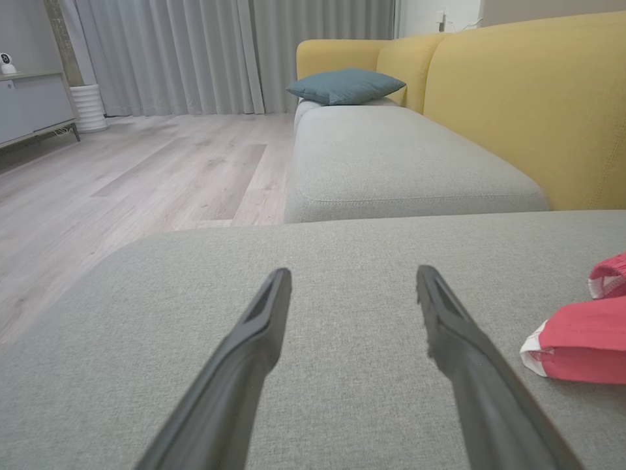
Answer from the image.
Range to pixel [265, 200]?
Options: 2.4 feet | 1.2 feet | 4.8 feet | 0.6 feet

4.8 feet

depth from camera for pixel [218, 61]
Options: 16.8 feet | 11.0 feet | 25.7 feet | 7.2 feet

11.0 feet

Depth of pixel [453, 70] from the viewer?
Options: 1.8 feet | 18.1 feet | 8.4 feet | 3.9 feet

3.9 feet

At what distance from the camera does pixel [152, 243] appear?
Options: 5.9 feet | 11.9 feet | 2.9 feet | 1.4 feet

1.4 feet

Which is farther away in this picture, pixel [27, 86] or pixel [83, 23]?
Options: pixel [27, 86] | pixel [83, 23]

pixel [83, 23]

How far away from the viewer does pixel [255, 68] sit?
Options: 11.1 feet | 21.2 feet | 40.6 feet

11.1 feet

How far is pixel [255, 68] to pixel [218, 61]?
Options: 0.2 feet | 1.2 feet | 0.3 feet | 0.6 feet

1.2 feet

